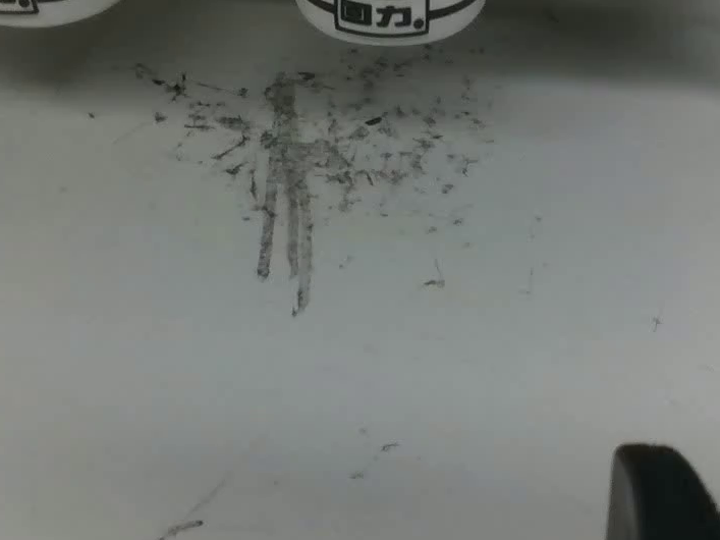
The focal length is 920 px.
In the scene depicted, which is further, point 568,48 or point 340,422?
point 568,48

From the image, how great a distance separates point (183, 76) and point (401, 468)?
23.1cm

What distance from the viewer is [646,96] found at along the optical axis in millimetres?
404

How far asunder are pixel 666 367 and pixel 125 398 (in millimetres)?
167

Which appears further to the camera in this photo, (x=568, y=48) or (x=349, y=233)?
(x=568, y=48)

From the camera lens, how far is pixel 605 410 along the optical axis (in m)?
0.274

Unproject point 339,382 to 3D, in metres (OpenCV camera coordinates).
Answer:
(-0.006, 0.035, 0.284)

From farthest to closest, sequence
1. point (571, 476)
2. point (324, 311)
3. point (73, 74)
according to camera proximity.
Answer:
point (73, 74), point (324, 311), point (571, 476)

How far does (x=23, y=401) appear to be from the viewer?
10.98 inches

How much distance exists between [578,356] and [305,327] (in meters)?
0.088

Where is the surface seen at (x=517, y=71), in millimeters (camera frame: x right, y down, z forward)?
(71, -89, 419)

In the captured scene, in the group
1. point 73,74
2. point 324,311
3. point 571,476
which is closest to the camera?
point 571,476

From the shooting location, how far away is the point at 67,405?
10.95 inches

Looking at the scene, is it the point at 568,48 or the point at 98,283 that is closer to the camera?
the point at 98,283

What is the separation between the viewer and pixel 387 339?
297mm

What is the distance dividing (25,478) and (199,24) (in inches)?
10.31

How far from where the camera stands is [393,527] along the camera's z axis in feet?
0.805

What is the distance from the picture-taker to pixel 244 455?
26.3 cm

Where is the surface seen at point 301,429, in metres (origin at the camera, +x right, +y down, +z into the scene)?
(-0.017, 0.047, 0.270)

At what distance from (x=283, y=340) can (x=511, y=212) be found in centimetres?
10.4

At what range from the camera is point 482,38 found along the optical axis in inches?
17.39

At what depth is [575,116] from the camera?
392 mm

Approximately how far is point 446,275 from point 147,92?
0.558 ft
